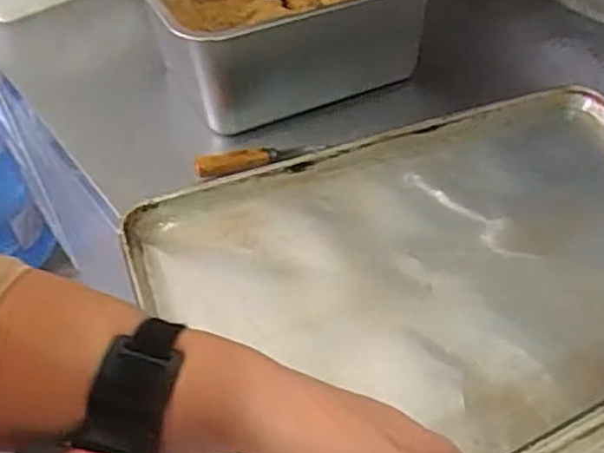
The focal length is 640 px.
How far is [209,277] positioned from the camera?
25.72 inches

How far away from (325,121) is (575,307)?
1.309ft

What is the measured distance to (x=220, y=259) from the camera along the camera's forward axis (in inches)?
26.19

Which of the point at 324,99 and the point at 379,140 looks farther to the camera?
the point at 324,99

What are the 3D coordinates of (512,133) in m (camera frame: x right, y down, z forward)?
(0.265, -0.117, 0.787)

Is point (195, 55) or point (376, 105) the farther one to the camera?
point (376, 105)

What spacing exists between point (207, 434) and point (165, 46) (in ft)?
2.195

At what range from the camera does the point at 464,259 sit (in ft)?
2.183

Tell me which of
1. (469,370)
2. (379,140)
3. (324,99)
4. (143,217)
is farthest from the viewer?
(324,99)

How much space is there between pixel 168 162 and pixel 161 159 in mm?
13

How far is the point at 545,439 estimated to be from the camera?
0.319 metres

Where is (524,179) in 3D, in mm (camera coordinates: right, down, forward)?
(262, -56, 734)

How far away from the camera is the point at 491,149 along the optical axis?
767 mm

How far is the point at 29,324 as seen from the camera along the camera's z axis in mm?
318

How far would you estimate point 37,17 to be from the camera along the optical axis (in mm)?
1008

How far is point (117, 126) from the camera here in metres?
1.063

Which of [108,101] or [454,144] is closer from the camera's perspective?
[454,144]

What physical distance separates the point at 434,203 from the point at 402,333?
20.2cm

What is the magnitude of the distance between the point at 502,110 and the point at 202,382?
0.611 m

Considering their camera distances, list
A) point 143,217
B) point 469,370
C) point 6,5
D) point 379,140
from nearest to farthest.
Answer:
point 469,370 < point 143,217 < point 379,140 < point 6,5

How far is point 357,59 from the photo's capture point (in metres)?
0.832

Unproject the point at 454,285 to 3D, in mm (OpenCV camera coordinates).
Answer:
(153, 59, 632)

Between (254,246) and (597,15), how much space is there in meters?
0.721
